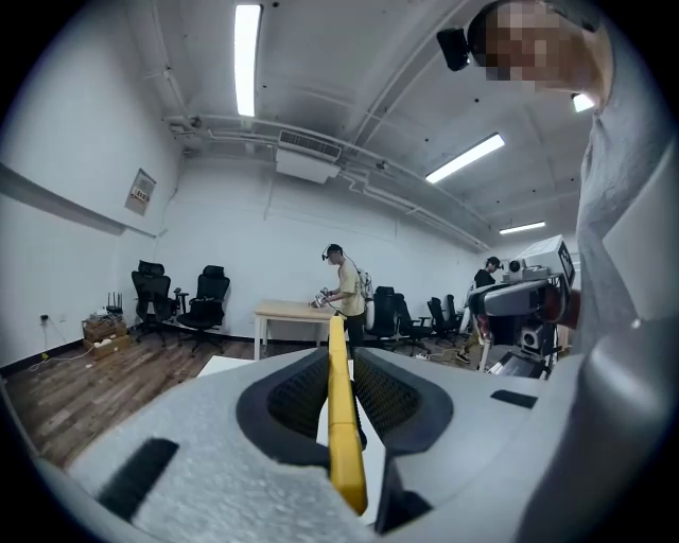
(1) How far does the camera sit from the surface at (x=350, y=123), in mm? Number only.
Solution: 1700
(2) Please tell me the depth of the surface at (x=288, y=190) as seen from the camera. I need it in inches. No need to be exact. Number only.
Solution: 94
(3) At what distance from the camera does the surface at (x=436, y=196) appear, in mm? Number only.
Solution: 3153
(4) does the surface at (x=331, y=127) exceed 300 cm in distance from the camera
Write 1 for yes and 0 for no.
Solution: 0
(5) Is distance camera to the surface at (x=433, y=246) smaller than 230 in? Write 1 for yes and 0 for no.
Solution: 1
